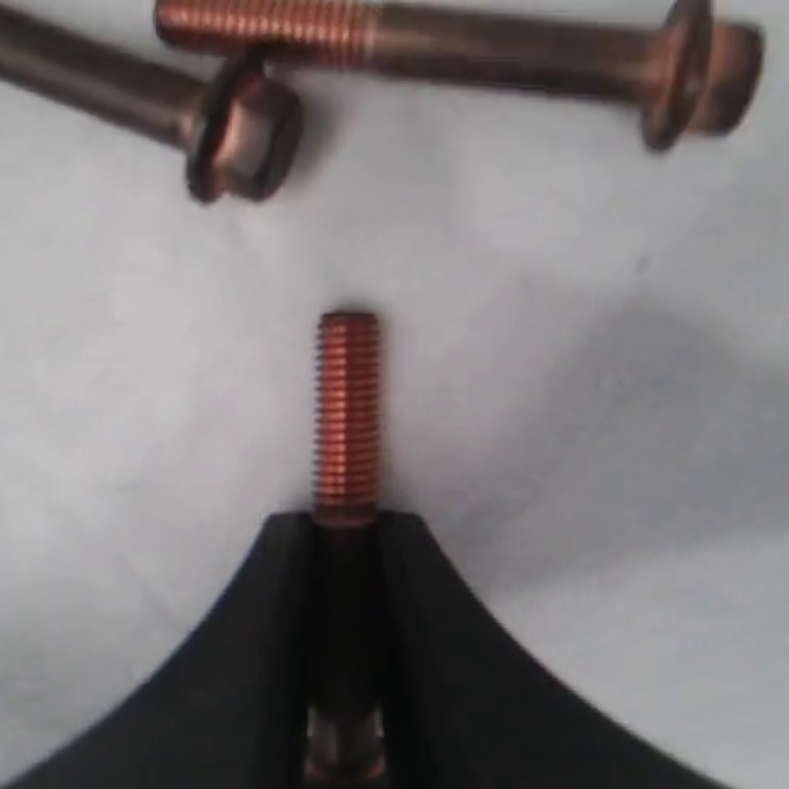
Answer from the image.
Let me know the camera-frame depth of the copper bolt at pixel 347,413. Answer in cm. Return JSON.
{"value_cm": 11.1}

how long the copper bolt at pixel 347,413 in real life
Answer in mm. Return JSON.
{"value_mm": 28}

